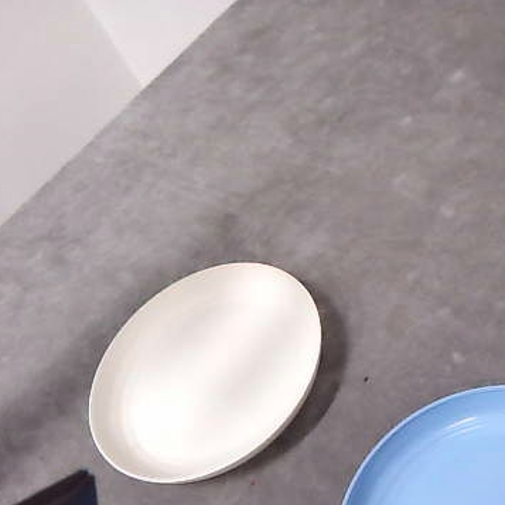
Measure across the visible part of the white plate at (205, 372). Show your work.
Actual span ≈ 19.8 cm
Opposite edges: (113, 468), (299, 282)
Span in pixels = √((299 - 113)² + (468 - 282)²) = 263 px
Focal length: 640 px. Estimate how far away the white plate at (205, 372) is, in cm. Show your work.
Depth = focal length × actual span / span in pixels = 640 × 19.8 / 263 = 48.2 cm
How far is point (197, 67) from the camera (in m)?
0.82
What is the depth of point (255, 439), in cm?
45.6
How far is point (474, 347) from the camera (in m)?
0.45
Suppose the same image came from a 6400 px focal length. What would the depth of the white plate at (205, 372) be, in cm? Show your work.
Depth = focal length × actual span / span in pixels = 6400 × 19.8 / 263 = 481.8 cm
